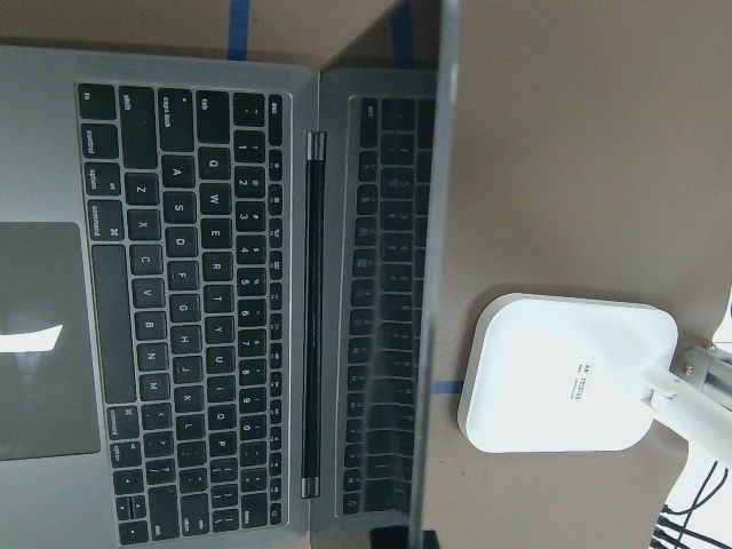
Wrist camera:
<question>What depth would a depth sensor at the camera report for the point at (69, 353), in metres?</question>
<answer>about 0.296m</answer>
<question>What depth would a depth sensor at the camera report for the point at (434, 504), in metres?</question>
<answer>about 0.408m</answer>
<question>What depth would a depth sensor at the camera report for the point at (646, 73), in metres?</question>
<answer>about 0.354m</answer>
